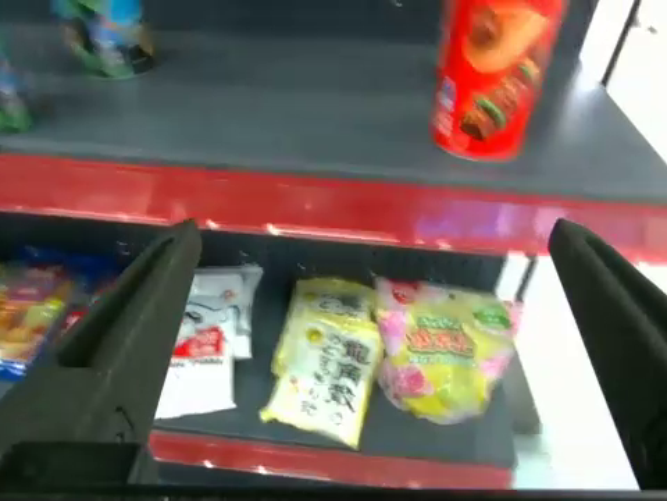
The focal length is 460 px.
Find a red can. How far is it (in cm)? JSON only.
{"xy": [492, 77], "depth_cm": 27.6}
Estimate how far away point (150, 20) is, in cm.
53.7
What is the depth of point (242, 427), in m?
0.60
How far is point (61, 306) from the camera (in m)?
0.71
